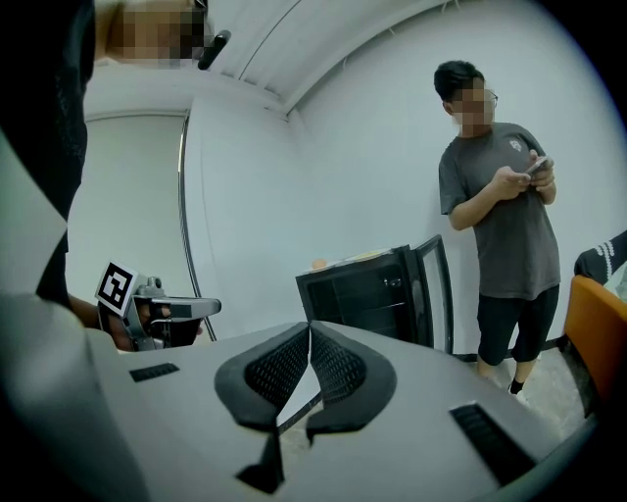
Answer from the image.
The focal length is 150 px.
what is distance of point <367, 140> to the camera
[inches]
41

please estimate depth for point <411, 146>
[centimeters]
83

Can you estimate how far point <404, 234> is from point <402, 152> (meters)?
0.63

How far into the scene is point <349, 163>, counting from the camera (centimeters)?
121

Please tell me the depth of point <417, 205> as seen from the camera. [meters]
0.89

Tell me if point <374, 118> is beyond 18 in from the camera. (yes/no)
yes

